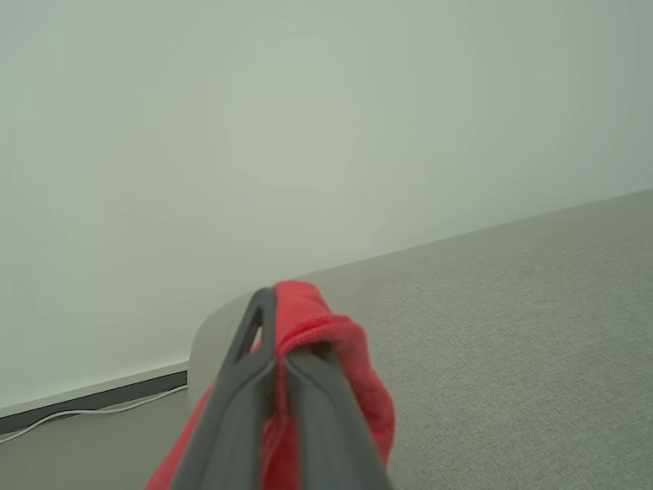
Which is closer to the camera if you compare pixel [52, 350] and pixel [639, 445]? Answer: Pixel [639, 445]
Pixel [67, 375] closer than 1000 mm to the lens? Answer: Yes
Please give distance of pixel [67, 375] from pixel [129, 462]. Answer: 236 mm
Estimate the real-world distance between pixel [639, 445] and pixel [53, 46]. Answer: 778 mm
